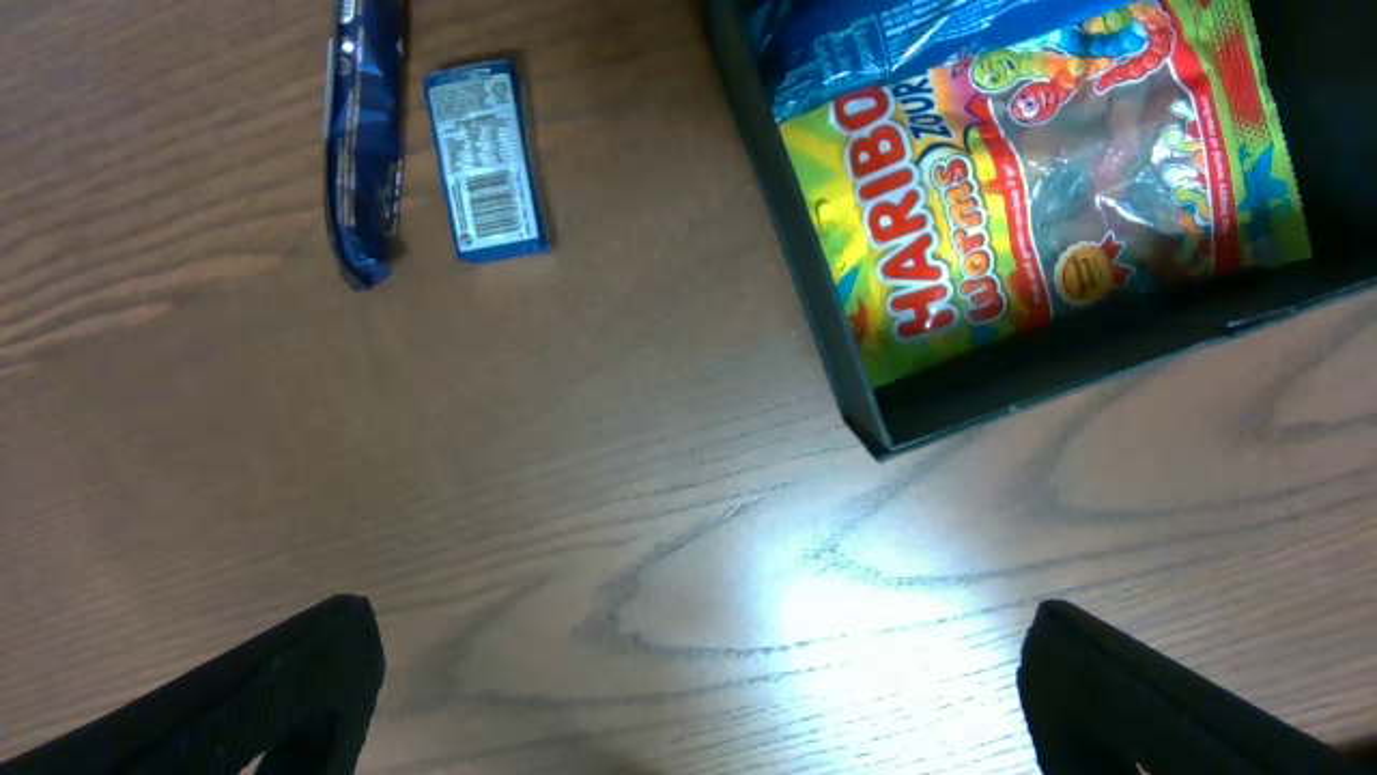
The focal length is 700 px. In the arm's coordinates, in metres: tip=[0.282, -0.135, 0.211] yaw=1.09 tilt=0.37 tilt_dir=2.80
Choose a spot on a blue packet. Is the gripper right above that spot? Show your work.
Blue packet: at (366, 76)
Spot straight below the gripper: (717, 417)
Gap right in the image: about -0.145 m
Gap up in the image: about 0.142 m
Image right, in the arm's axes = (cos(yaw), sin(yaw)) = (cos(1.09), sin(1.09)) = (0.462, 0.887)
Image up, in the arm's axes = (-sin(yaw), cos(yaw)) = (-0.887, 0.462)
Move = gap right * image right + gap up * image up = -0.145 * (0.462, 0.887) + 0.142 * (-0.887, 0.462) = (-0.193, -0.063) m
Goal = tip + move = (0.282, -0.135) + (-0.193, -0.063) = (0.089, -0.198) m
Length of the move = sqrt((-0.193)^2 + (-0.063)^2) = 0.203 m
Lined up (within 0.02 m)? 0.203 >= 0.02, so no
